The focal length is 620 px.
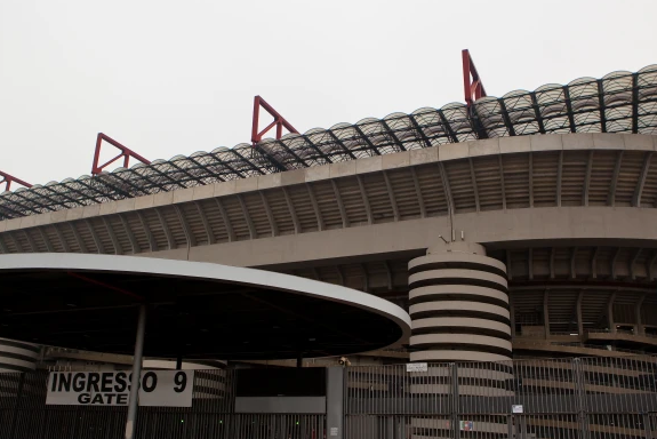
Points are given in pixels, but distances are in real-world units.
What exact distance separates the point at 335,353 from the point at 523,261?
76.7 ft

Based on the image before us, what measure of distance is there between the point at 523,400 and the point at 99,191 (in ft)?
170

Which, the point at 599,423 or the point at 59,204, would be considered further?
the point at 59,204

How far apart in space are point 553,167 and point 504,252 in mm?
9350

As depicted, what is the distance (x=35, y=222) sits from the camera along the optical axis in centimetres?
6324

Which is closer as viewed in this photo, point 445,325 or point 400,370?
point 400,370

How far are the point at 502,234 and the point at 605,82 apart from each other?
42.0 ft

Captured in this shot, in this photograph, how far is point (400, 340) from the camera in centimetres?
2720

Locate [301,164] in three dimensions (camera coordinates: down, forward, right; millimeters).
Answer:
(-4701, 52450, -2315)

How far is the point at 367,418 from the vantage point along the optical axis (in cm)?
2158

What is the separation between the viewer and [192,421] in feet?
75.9

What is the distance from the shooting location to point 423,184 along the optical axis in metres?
47.2

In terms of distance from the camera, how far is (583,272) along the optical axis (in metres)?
50.6

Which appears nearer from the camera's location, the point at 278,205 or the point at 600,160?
the point at 600,160

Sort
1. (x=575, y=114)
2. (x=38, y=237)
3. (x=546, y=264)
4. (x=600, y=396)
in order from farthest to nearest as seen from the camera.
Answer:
(x=38, y=237) > (x=546, y=264) > (x=575, y=114) > (x=600, y=396)

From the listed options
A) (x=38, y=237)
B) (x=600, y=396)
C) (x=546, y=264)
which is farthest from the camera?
(x=38, y=237)

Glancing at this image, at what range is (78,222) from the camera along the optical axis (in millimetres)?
61276

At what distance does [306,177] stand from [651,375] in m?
33.7

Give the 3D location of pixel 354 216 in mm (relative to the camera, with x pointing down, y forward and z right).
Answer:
(-243, 51053, 2171)

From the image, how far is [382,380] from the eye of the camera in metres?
21.9

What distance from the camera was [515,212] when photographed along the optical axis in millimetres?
45981

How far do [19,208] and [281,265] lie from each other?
3411 centimetres

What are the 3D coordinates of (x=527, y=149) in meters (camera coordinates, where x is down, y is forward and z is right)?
(-4.87, 42.76, 13.76)
